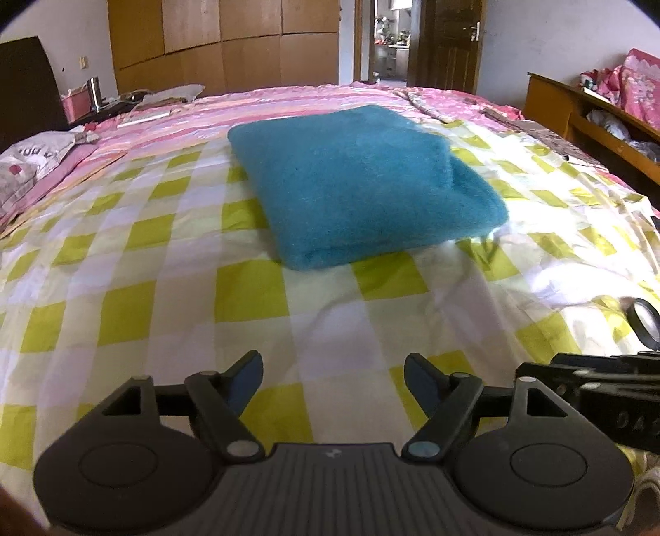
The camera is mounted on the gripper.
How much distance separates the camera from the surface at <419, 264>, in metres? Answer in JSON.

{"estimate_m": 0.259}

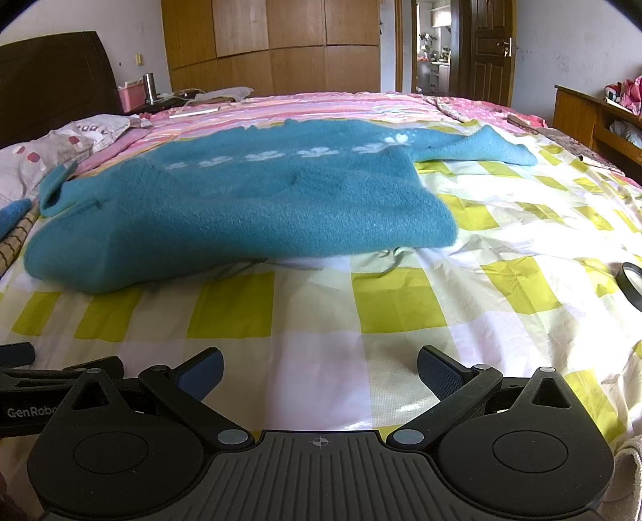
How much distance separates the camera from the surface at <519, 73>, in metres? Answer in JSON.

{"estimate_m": 1.615}

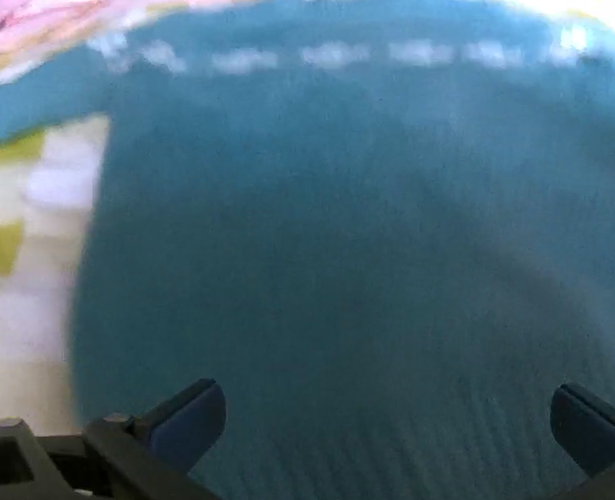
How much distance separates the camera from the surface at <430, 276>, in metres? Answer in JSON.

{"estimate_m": 0.212}

